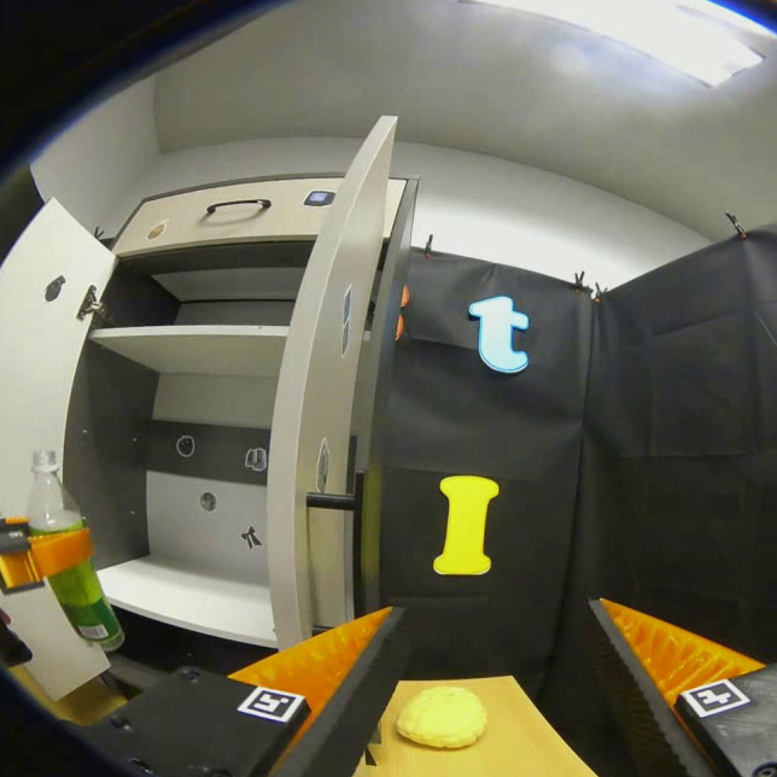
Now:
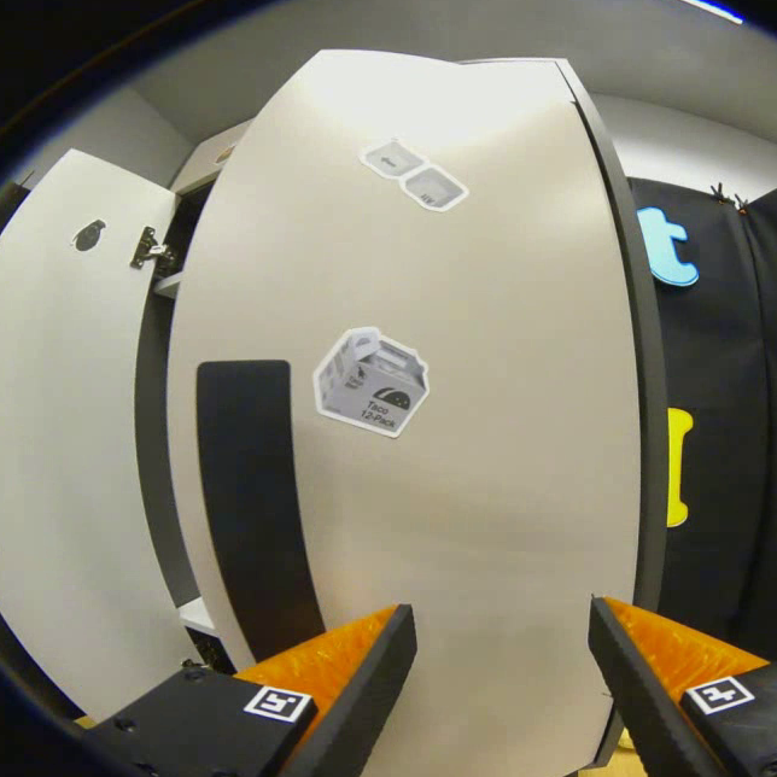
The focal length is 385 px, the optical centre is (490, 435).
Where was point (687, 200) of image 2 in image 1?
[542, 289]
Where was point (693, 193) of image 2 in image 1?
[551, 281]
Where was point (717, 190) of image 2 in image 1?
[578, 278]
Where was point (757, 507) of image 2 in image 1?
[563, 566]
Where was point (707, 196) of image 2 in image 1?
[566, 284]
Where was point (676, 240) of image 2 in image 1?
[516, 329]
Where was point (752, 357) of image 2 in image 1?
[568, 436]
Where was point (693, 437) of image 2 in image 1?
[498, 502]
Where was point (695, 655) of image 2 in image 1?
on the gripper
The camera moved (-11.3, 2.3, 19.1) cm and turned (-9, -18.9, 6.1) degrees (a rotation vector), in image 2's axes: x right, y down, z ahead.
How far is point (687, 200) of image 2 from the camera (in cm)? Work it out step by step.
Same point in image 1: (542, 289)
Lens distortion: too large to triangulate
Depth by eye ≈ 91.2 cm
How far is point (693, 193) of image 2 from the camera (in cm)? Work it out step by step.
Same point in image 1: (551, 281)
Lens distortion: too large to triangulate
Depth by eye ≈ 92.2 cm
